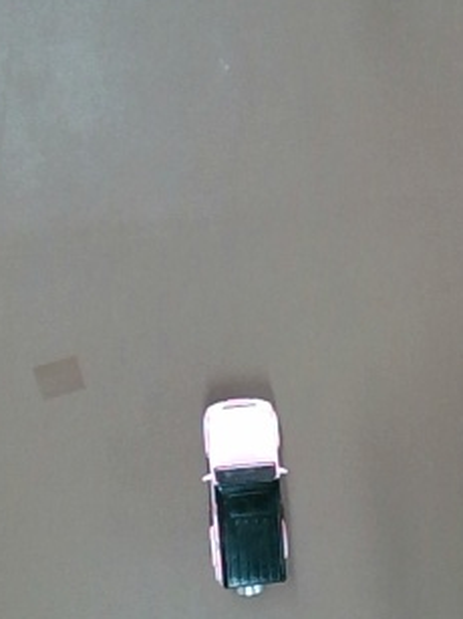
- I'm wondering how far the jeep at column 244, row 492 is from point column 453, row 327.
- 7.7 inches
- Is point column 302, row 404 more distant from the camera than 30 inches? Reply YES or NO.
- NO
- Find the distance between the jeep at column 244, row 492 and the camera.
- 20.6 inches
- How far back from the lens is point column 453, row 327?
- 22.3 inches
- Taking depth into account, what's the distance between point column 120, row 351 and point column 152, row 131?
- 6.0 inches
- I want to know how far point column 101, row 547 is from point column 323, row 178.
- 11.9 inches
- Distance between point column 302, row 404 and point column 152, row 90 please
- 9.5 inches
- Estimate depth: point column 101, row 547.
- 21.7 inches
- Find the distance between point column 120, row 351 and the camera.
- 21.8 inches
